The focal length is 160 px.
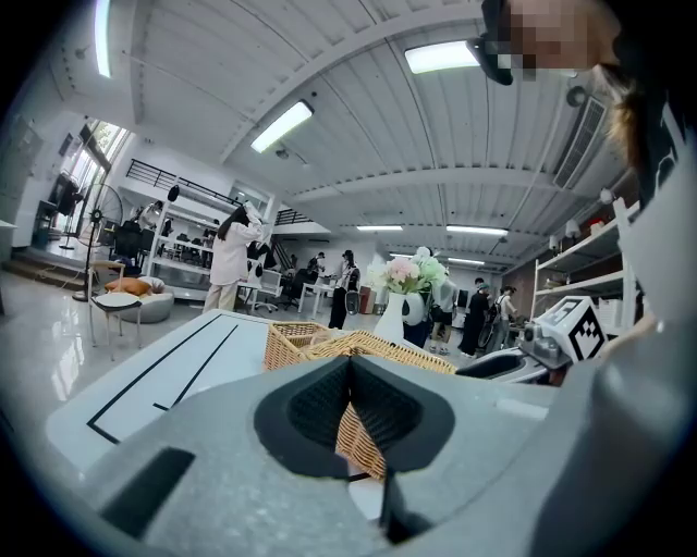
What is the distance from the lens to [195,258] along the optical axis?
17.746ft

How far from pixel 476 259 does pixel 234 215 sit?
6.178 meters

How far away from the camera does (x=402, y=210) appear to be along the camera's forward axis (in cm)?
353.2

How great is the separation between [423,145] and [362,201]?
6.603ft

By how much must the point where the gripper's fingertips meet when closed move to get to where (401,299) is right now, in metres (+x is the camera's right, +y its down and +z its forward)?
(0.165, 0.029, 0.406)

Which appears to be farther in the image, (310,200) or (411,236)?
(411,236)

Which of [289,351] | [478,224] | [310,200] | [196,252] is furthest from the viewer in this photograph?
[196,252]

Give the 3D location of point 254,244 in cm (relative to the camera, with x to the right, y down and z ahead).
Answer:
(-178.0, -57.5, 284.8)

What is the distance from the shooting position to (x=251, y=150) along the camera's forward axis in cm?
228.5

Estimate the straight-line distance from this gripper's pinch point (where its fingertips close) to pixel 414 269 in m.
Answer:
0.419

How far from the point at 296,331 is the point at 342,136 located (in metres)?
2.548

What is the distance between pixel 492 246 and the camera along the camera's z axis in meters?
3.727

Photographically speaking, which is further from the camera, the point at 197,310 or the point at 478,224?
the point at 478,224

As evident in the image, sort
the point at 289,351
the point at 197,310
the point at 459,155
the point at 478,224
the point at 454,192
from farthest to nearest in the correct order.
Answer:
1. the point at 478,224
2. the point at 454,192
3. the point at 197,310
4. the point at 459,155
5. the point at 289,351

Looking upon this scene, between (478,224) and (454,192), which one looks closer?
(454,192)

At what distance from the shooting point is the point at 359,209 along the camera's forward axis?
399.5 centimetres

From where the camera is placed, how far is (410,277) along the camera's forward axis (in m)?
0.485

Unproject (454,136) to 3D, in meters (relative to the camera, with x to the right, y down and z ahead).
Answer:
(1.267, -1.643, 1.393)

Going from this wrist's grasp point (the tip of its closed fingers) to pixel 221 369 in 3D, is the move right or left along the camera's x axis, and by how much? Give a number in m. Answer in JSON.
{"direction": "left", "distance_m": 0.237}

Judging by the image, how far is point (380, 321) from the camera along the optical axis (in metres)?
0.522

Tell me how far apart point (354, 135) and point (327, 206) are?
2.440 metres

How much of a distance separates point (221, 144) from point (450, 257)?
21.663ft

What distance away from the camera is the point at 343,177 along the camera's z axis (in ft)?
9.395

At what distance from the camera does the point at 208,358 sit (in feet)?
0.791

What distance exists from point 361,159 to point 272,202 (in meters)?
2.322

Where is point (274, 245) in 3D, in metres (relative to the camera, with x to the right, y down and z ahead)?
(-2.641, -1.055, 5.603)

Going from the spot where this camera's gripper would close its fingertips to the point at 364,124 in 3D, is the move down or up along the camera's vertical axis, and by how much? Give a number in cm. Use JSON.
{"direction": "up", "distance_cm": 191.7}
